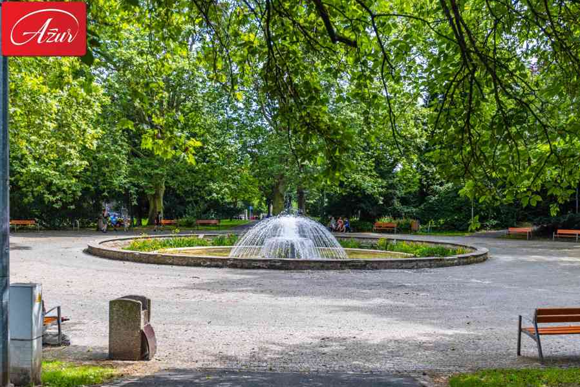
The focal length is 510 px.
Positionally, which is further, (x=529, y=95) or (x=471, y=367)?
(x=529, y=95)

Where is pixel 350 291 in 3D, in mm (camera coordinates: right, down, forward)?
(1428, 2326, 12166)

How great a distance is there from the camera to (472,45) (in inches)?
236

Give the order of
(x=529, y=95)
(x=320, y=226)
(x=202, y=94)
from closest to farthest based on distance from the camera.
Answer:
1. (x=529, y=95)
2. (x=320, y=226)
3. (x=202, y=94)

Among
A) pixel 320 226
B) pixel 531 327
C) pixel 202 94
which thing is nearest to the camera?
pixel 531 327

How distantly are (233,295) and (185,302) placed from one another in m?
1.24

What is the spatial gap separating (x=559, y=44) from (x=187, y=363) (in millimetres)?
6252

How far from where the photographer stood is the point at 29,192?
3344 cm

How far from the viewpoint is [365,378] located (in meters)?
5.87

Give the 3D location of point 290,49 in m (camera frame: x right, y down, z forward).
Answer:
(0.01, -2.20, 7.84)

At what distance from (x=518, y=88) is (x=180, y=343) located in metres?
10.0

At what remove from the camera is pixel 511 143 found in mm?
7023

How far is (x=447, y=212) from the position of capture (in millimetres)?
40502

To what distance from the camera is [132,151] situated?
128ft

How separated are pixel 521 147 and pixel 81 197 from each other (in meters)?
37.5

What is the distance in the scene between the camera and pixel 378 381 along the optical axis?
5748 mm

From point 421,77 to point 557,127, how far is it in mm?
3152

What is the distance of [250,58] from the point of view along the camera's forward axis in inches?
343

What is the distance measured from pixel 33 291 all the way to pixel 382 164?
36692 millimetres

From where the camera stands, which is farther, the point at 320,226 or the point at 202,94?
the point at 202,94

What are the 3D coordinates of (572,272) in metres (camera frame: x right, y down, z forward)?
(8.87, 2.49, 16.08)

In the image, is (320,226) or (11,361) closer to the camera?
(11,361)

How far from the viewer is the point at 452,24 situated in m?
5.42
